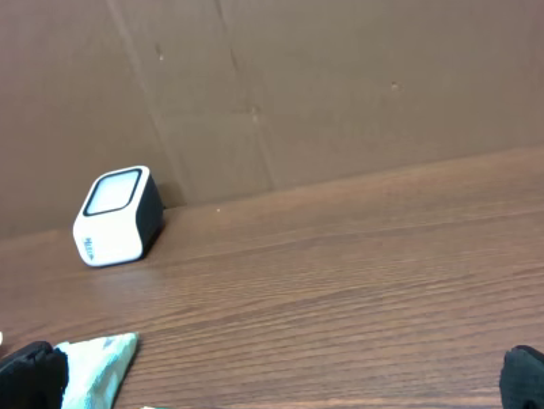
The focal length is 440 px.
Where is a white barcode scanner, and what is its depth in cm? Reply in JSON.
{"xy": [120, 220], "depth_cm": 54.9}
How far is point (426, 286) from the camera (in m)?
0.38
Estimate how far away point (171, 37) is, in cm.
58.2
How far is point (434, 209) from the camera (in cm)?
49.2
